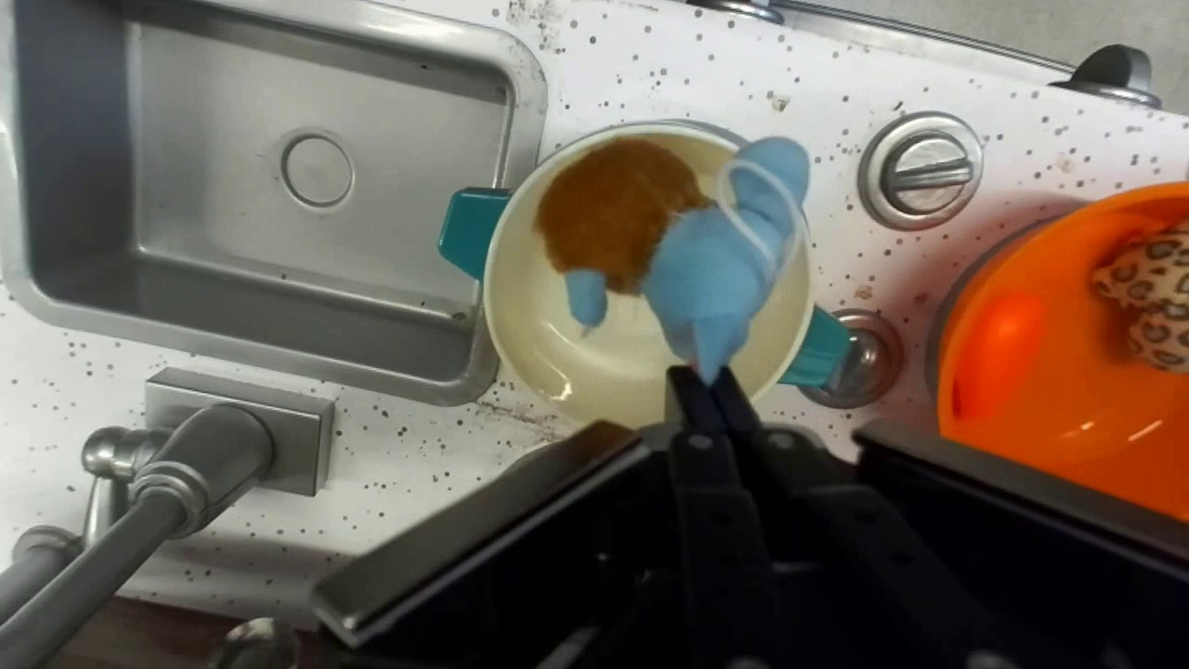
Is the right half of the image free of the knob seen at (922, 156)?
no
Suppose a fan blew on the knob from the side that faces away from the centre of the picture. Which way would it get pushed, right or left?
left
